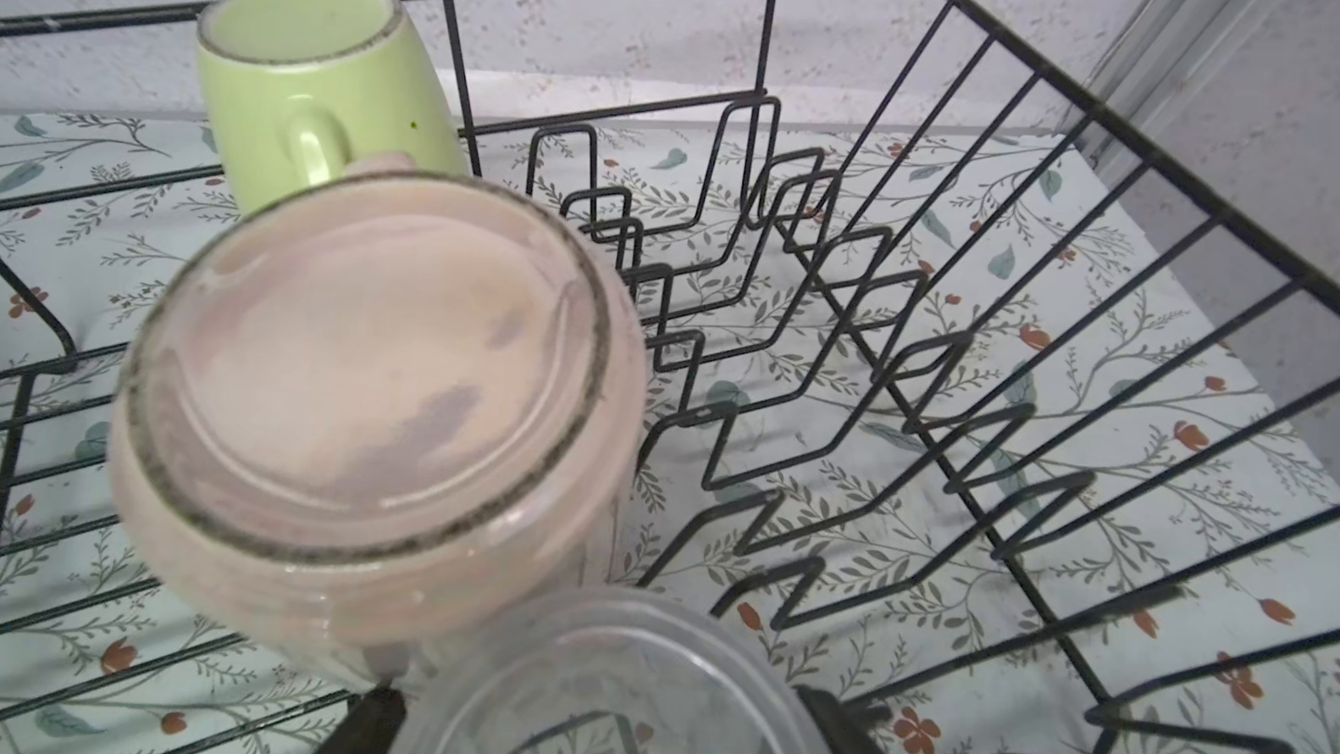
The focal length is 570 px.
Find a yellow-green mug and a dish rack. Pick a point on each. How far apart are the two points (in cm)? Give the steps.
Yellow-green mug: at (321, 89), depth ≈ 15.1 cm
Dish rack: at (789, 545), depth ≈ 22.8 cm
Offset across the image ≈ 20.0 cm
Depth offset = 22.8 − 15.1 = 7.7 cm
Total distance = √(offset across the image² + depth offset²) = √(20.0² + 7.7²) = 21.4 cm
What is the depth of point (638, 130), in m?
0.368
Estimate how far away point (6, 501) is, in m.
0.216
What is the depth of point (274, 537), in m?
0.071
